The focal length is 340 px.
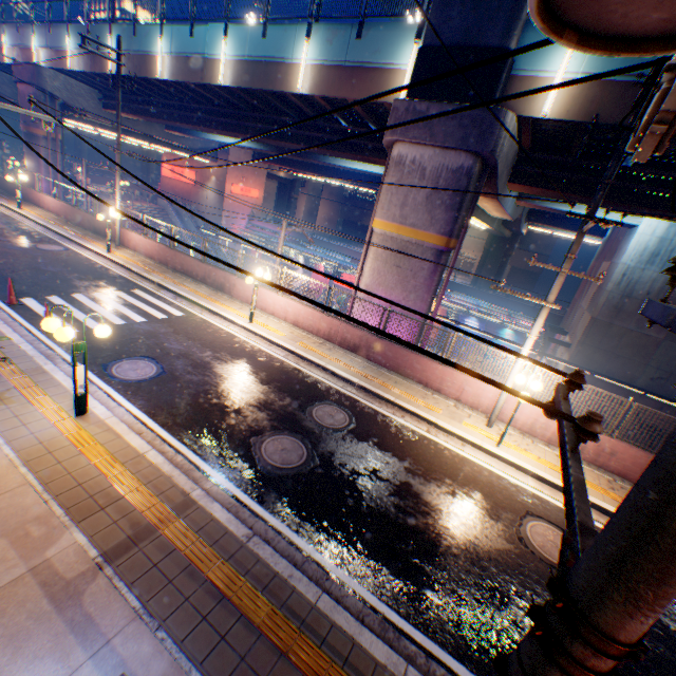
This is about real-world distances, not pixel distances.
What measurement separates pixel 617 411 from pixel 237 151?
42.9m

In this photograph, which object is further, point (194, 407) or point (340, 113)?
point (340, 113)

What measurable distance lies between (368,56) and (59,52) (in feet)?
81.0

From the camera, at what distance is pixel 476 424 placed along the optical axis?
1070cm

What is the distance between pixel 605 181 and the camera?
26.7 ft

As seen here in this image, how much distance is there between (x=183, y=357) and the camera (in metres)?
10.6

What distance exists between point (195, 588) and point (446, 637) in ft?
12.2

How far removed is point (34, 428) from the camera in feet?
21.2

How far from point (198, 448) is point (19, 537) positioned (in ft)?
9.70

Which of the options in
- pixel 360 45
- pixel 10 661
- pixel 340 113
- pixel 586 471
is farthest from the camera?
pixel 340 113

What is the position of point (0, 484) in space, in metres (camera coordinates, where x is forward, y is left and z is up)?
(5.32, 5.31, -2.30)

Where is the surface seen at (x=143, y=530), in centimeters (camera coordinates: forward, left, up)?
(518, 299, -296)

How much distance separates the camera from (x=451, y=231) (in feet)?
40.6

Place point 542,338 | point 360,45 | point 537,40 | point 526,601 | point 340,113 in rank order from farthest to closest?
point 542,338, point 340,113, point 360,45, point 537,40, point 526,601

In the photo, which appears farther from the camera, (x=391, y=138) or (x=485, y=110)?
(x=391, y=138)

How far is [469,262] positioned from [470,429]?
159ft

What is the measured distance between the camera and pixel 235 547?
17.3 feet

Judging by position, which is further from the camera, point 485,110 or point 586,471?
point 485,110

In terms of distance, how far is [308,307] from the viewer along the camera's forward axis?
14.3 metres

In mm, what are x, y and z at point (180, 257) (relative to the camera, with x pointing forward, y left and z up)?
(17719, 8278, 4236)

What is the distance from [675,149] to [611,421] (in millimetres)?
9150

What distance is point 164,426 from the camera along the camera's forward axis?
7.63 metres

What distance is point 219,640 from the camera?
418cm
